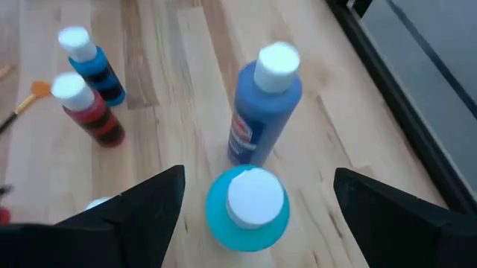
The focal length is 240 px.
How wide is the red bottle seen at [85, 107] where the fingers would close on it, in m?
0.031

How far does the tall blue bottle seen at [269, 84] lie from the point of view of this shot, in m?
0.162

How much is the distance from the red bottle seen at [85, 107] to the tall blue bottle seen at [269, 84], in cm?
17.0

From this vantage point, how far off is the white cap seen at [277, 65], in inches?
6.0

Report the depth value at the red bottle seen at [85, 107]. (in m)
0.218

